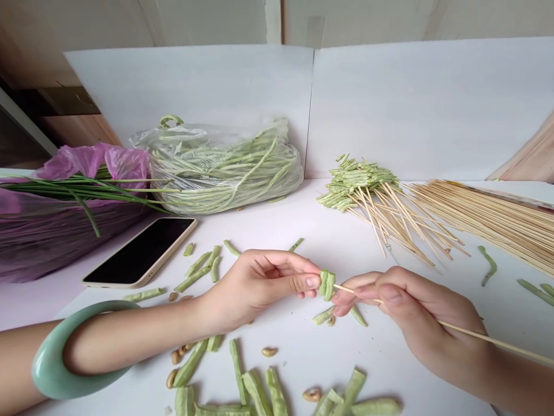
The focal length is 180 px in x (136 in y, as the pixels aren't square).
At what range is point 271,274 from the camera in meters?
0.19

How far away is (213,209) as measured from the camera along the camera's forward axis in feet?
1.16

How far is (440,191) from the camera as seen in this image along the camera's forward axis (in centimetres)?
41.1

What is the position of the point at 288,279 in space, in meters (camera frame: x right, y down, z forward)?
(0.011, 0.085, 0.161)

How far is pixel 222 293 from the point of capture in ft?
0.50

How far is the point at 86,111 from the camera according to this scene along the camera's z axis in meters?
0.45

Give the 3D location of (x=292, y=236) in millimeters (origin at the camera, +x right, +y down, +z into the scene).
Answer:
(26, 64, 301)

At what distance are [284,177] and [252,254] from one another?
0.26 m

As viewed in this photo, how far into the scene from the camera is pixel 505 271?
23.0cm

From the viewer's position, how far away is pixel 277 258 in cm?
17.5

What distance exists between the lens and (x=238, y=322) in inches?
5.72

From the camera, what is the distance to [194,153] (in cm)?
31.7

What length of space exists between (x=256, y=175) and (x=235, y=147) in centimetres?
7.7

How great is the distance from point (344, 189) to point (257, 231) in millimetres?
211

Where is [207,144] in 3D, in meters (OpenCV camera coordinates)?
(-0.121, -0.150, 0.316)
